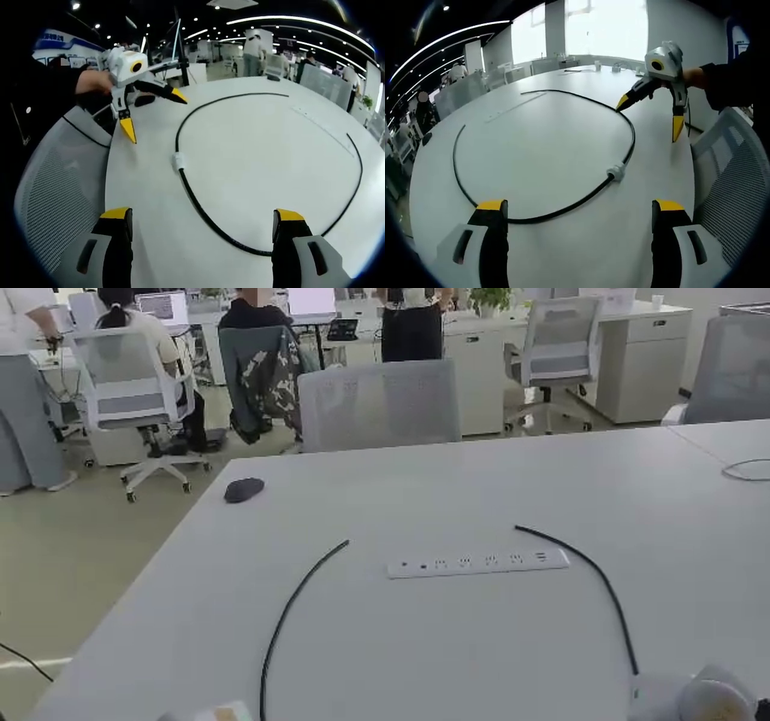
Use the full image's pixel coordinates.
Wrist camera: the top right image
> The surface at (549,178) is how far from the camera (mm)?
193 mm
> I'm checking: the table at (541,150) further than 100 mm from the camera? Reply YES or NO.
YES
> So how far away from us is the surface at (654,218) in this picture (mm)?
73 mm
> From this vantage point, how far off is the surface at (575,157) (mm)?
228 mm
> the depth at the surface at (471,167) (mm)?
202 mm
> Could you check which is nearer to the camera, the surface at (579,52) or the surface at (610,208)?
the surface at (610,208)
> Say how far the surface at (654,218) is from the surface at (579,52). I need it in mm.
2995 mm
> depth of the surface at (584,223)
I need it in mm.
138 mm
